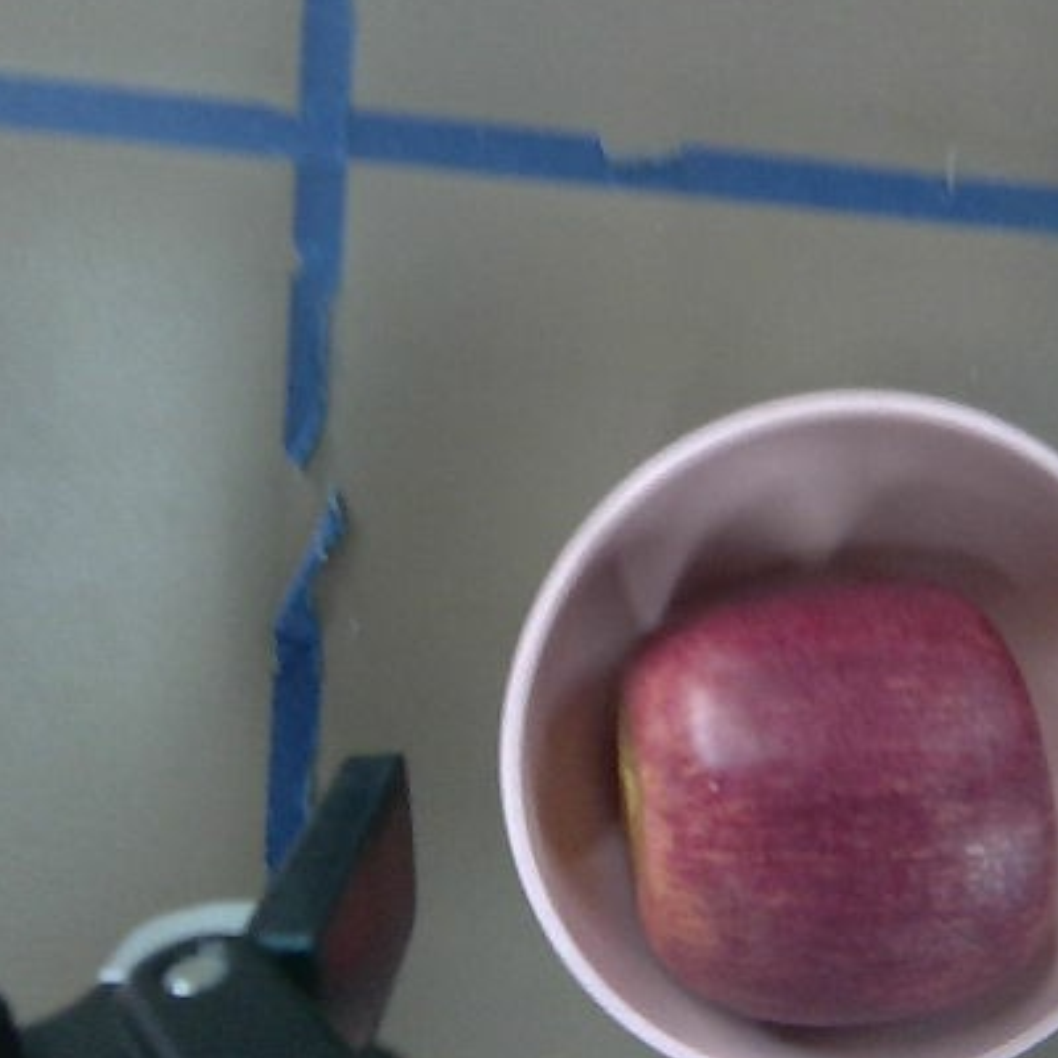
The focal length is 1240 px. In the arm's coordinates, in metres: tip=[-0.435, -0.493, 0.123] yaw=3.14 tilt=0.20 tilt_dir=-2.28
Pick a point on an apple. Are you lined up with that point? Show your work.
Apple: pixel (839, 800)
Spot straight below the gripper: (723, 697)
Error right in the image: about 0.018 m
Error up in the image: about -0.017 m
Image right, in the arm's axes = (cos(yaw), sin(yaw)) = (cos(3.14), sin(3.14)) = (-1.000, 0.002)
Image up, in the arm's axes = (-sin(yaw), cos(yaw)) = (-0.002, -1.000)
Move = error right * image right + error up * image up = 0.018 * (-1.000, 0.002) + (-0.017) * (-0.002, -1.000) = (-0.018, 0.017) m
Goal = tip + move = (-0.435, -0.493) + (-0.018, 0.017) = (-0.453, -0.476) m
Length of the move = sqrt((-0.018)^2 + 0.017^2) = 0.025 m
Lined up (within 0.02 m)? 0.025 >= 0.02, so no
